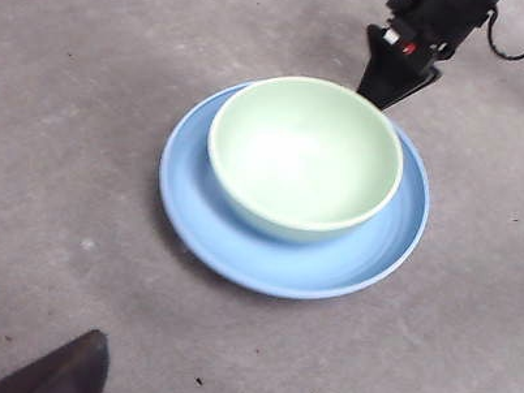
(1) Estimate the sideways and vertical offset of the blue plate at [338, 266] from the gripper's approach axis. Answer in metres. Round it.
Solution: right: 0.01 metres; down: 0.13 metres
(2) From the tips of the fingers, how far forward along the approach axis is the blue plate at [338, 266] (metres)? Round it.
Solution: approximately 0.29 metres
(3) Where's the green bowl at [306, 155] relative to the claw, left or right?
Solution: left
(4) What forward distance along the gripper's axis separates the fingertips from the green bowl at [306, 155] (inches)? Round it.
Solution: approximately 15 inches
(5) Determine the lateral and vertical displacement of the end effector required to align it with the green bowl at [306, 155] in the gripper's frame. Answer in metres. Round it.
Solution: left: 0.02 metres; down: 0.07 metres
